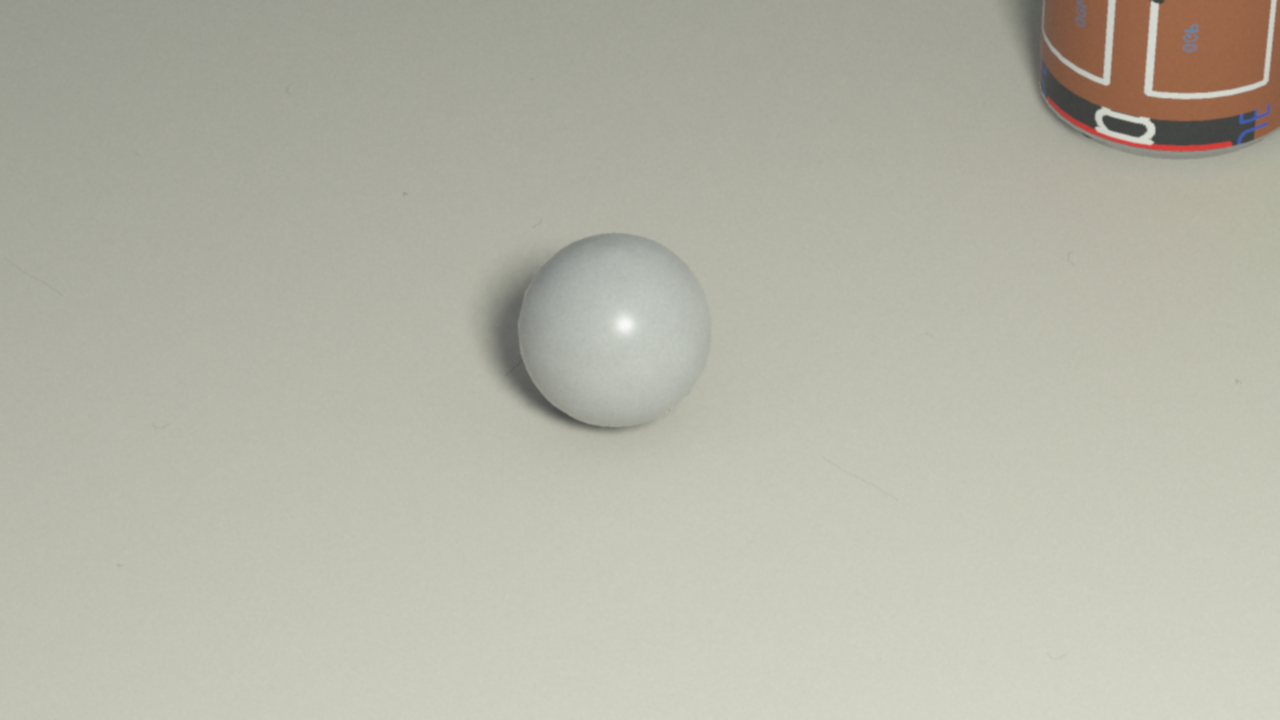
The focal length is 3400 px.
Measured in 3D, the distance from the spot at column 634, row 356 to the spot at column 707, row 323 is 2cm.
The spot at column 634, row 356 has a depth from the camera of 73cm.
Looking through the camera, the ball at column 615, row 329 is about 73cm away.
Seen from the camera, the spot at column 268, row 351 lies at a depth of 78cm.
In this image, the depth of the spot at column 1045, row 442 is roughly 75cm.
